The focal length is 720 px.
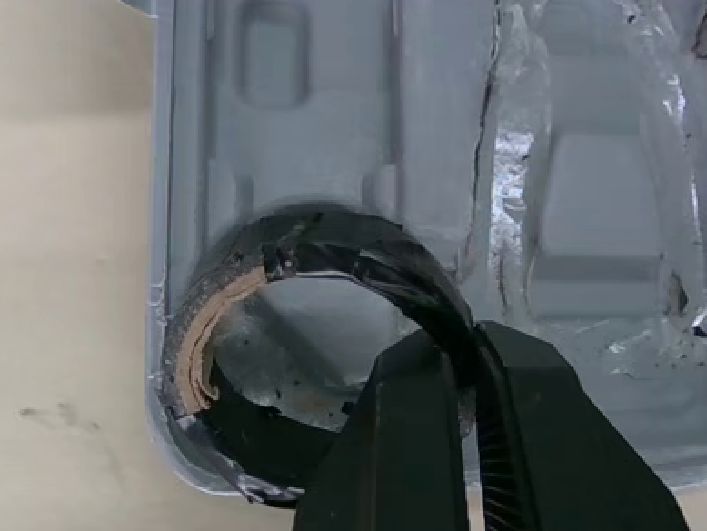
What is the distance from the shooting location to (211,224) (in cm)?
13.7

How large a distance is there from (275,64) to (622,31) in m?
0.08

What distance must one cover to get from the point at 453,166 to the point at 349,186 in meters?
0.02

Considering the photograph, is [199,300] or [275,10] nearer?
[199,300]

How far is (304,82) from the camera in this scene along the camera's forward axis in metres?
0.15

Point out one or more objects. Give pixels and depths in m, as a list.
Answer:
- black tape roll [300,230]: 0.084 m

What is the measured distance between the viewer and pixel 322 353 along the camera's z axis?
130 millimetres

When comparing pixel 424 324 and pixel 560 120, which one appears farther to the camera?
pixel 560 120

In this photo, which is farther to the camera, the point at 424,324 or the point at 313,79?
the point at 313,79

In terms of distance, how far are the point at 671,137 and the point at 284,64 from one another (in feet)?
0.28

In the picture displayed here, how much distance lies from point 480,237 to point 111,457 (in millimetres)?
87

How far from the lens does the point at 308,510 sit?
66 mm

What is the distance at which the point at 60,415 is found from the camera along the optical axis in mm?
147

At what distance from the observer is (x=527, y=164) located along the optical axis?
15.0 cm

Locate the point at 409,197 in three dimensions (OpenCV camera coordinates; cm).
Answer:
(1.1, -1.3, 14.2)

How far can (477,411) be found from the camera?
0.09 metres

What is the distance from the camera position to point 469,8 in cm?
15.1

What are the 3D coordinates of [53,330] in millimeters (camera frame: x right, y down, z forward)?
(-61, 13, 149)
